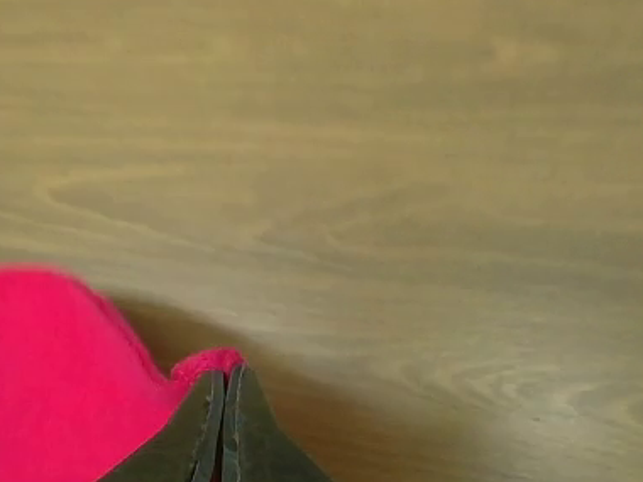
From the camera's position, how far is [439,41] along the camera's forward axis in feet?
1.162

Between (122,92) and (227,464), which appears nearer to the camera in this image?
(227,464)

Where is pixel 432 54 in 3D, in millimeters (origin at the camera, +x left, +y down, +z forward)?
(-55, -93, 353)

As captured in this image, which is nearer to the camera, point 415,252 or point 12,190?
point 415,252

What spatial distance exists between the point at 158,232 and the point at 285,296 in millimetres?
81

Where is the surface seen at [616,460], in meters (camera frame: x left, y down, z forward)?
(-0.124, 0.093, 0.287)

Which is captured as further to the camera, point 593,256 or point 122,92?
point 122,92

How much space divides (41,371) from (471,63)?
26.3 centimetres

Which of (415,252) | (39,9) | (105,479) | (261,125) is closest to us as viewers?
(105,479)

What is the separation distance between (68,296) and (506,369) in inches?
8.68

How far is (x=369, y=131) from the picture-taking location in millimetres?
349

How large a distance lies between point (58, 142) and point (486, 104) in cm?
24.0

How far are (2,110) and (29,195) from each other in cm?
6.3

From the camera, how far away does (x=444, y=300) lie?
31.9 centimetres

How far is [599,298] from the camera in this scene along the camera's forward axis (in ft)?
1.004

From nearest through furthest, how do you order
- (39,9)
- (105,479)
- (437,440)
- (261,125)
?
(105,479)
(437,440)
(261,125)
(39,9)

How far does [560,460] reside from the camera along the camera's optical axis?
29.1 centimetres

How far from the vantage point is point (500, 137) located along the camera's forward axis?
1.097ft

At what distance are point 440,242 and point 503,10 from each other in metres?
0.122

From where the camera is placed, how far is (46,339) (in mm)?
327

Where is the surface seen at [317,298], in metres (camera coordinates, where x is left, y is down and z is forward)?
(0.003, 0.029, 0.330)

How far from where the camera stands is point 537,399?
299mm

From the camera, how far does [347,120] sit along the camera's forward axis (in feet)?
1.157
